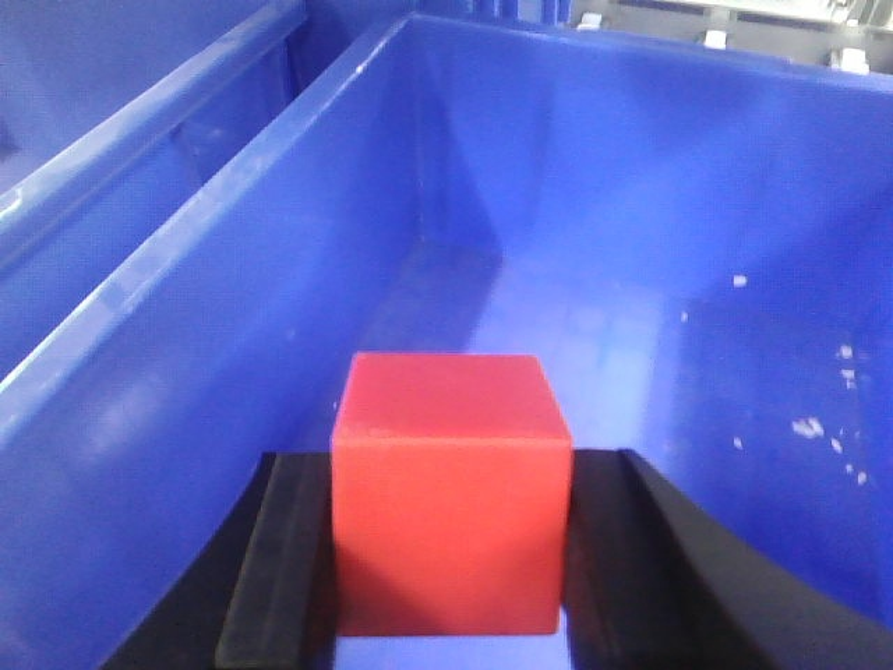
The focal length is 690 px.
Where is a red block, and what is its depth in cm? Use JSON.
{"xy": [451, 445], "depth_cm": 9.8}
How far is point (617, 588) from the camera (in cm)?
10.0
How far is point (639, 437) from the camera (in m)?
0.41
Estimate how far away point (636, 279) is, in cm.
49.7
